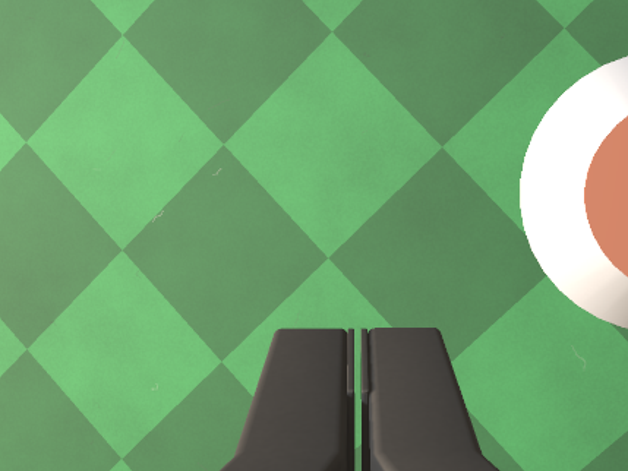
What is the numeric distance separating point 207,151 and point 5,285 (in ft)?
0.277

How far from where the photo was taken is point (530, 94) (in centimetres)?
26.9

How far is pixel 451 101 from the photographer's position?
275 mm

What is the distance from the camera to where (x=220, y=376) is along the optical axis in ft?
0.982

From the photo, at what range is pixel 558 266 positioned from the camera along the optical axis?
175mm

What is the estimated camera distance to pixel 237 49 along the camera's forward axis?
292 mm

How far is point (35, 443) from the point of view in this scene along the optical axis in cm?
31.8

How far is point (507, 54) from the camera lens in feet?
0.886

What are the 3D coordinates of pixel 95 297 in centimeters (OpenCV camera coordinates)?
(-7.1, 2.0, 30.9)

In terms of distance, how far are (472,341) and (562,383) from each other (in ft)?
0.095

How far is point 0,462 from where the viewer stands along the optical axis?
1.056 feet

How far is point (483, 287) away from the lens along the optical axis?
27.6cm

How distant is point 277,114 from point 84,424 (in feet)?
0.397

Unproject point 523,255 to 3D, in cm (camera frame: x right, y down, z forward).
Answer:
(6.1, 0.6, 27.2)

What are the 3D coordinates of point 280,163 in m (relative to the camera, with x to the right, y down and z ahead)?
(-0.010, -0.022, 0.290)
